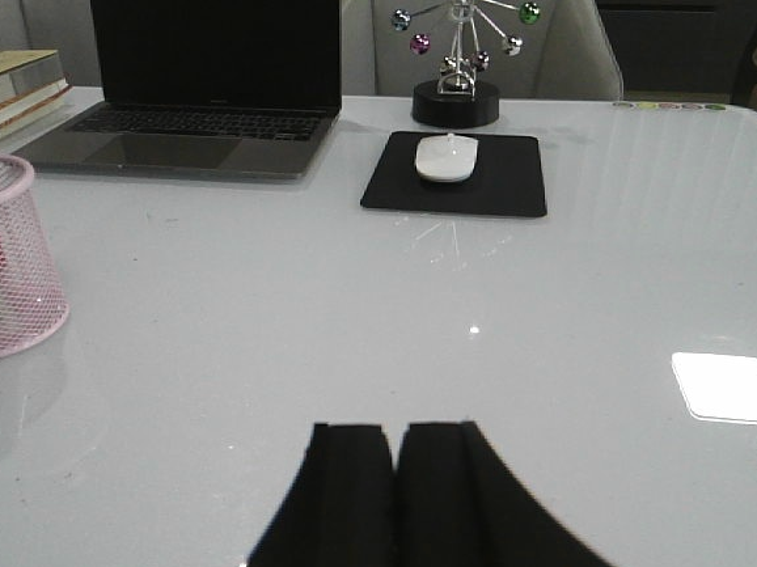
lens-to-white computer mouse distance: 61.2 centimetres
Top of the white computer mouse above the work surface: 2.5 centimetres
